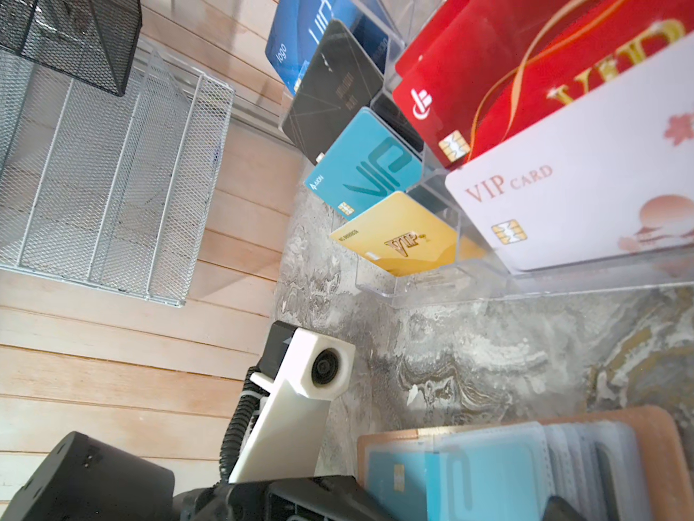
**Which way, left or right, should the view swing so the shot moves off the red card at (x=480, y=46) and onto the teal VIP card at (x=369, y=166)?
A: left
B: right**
A: left

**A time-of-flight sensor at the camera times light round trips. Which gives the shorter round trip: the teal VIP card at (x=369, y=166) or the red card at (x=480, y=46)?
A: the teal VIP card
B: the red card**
B: the red card

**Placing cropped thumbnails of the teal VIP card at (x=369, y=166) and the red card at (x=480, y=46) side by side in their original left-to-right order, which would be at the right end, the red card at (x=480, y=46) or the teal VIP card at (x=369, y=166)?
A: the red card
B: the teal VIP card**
A: the red card

